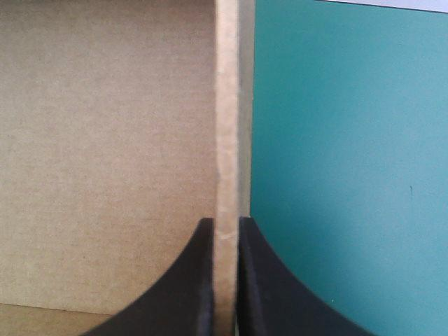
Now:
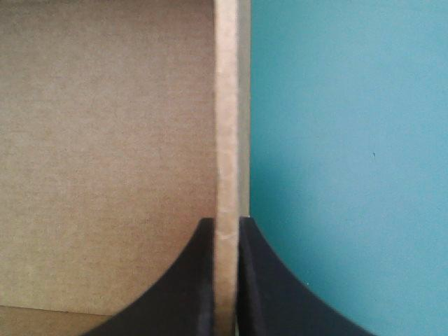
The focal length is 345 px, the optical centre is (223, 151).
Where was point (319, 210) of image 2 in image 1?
[350, 231]
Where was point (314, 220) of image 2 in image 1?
[344, 240]
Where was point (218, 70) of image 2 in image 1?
moved
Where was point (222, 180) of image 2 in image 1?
moved
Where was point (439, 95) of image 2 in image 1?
out of view
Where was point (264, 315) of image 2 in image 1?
on the gripper
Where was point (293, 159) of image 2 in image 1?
[330, 181]
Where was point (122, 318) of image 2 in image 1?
on the gripper
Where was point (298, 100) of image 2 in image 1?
[341, 128]
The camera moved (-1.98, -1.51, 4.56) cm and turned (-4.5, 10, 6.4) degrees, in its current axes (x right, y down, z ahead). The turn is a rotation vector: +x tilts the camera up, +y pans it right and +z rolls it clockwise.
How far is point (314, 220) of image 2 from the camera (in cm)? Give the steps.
Same point in image 1: (344, 240)
Lens distortion: small
Corrected for the turn = (344, 240) rotated by (4.5, -10, -6.4) degrees = (285, 198)
Disparity in x = 285 - 314 = -29 px
Pixels from centre = 285 - 223 = 62 px
Depth = (focal length * move right - pixels from centre * move ahead) / disparity = (345 * (-1.98) - 62 * 4.56) / (-29) = (-683.1 - 282.72) / (-29) = -965.82 / (-29) = 33.3 cm
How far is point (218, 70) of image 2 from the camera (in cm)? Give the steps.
Same point in image 1: it moved, so can't triangulate
Depth by eye: about 7.7 cm
